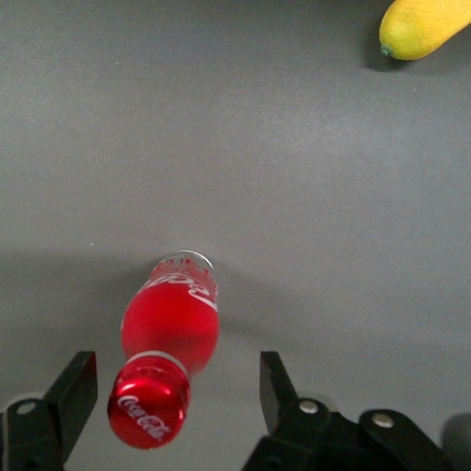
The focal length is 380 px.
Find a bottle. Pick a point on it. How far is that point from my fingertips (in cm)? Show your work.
Where the fingertips would meet: pixel (173, 366), depth ≈ 15.5 cm
Bottle: pixel (169, 329), depth ≈ 16.4 cm
Forward = object depth - fingertip depth = 16.4 - 15.5 = 0.9 cm
Right of the fingertips ≈ -0.2 cm
Down from the fingertips ≈ -1.3 cm
Total distance = √(forward² + right² + down²) = √(0.9² + (-0.2)² + (-1.3)²) = 1.6 cm
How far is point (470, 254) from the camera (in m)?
0.30
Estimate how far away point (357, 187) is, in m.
0.30
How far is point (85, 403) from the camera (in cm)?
13.5
